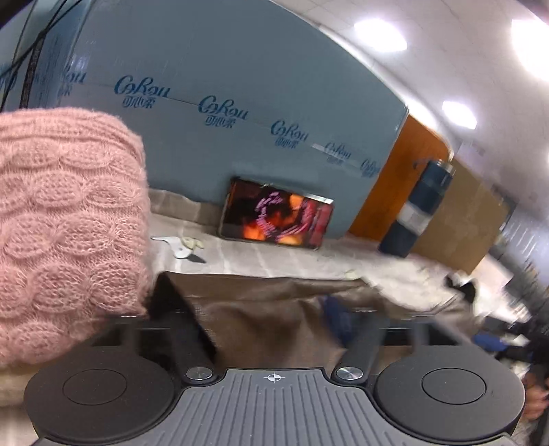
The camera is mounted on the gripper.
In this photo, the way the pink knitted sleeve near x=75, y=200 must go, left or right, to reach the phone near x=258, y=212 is right.
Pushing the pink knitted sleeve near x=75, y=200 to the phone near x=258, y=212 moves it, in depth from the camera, farther
